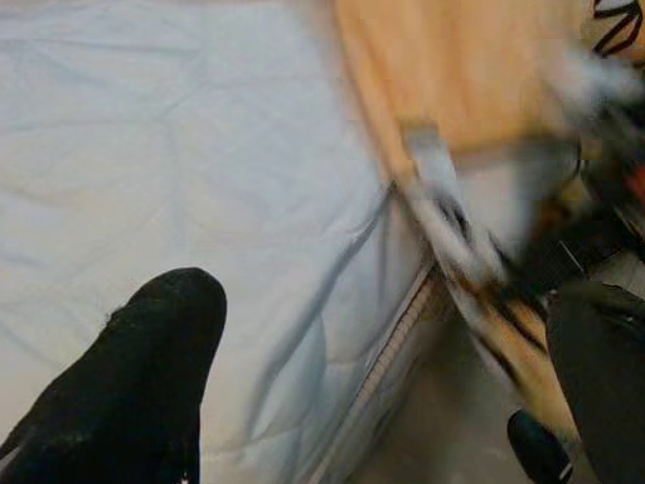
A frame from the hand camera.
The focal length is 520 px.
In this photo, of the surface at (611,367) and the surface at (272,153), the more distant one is the surface at (272,153).
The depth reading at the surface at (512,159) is 27.4 cm.
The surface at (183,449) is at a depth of 8.0 cm.
